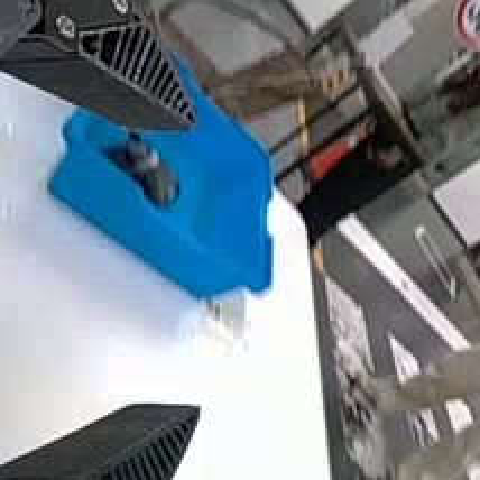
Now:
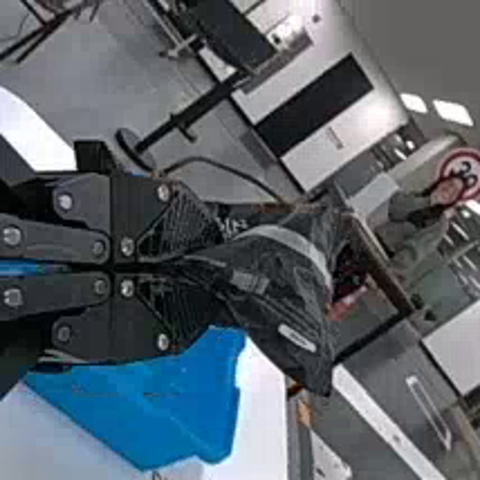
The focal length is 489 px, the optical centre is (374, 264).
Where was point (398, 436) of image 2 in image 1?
[406, 282]
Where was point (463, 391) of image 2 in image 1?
[469, 242]
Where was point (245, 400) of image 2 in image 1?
[277, 246]
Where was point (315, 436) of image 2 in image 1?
[329, 282]
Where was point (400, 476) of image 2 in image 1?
[407, 317]
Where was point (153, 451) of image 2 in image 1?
[207, 282]
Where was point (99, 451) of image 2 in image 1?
[163, 282]
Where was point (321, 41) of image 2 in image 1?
out of view
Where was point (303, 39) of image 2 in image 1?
out of view
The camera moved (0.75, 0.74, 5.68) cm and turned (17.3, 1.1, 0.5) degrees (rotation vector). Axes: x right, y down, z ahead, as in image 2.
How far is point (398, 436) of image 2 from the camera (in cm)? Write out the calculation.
In image 1: (406, 282)
Lens distortion: small
Without the rotation = (406, 282) rotated by (-17.3, -1.1, -0.5) degrees = (399, 436)
Disparity in x = 399 - 398 = 1 px, too small to triangulate
Estimated depth: about 437.4 cm
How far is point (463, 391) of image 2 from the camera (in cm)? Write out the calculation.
In image 1: (469, 242)
Lens distortion: small
Without the rotation = (469, 242) rotated by (-17.3, -1.1, -0.5) degrees = (463, 391)
Disparity in x = 463 - 463 = 0 px, too small to triangulate
Estimated depth: about 714.6 cm
